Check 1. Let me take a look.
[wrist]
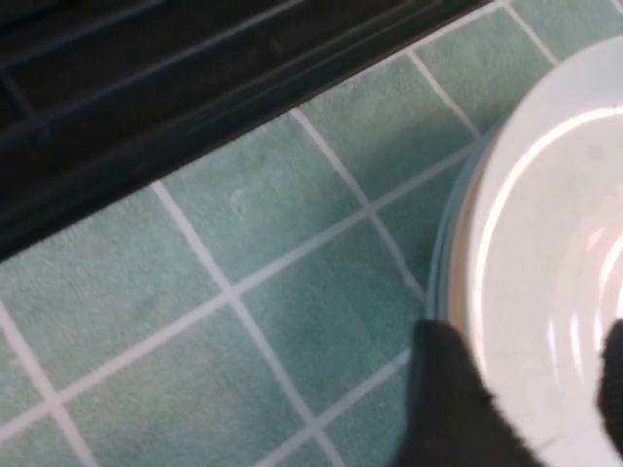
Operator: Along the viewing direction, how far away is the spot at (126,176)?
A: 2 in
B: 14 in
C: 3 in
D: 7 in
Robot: D
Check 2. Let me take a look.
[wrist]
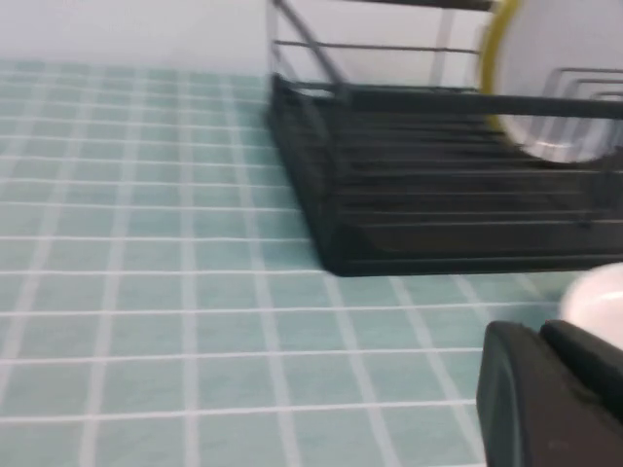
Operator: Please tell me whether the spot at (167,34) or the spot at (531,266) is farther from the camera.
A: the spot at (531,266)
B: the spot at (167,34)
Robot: B
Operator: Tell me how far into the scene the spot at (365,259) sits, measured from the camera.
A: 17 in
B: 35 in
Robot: A
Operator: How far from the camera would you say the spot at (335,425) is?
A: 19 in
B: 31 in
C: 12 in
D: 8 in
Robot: C
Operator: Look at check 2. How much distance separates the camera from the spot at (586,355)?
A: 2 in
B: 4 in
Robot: B
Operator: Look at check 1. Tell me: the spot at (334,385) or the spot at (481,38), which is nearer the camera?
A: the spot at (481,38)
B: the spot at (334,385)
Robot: B
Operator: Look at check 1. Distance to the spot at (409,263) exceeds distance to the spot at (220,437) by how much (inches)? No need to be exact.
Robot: 1 in.
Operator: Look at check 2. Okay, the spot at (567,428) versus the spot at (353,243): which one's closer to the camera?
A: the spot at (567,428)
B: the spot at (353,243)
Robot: A
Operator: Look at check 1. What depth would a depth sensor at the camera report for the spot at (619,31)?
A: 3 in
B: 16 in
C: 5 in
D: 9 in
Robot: D
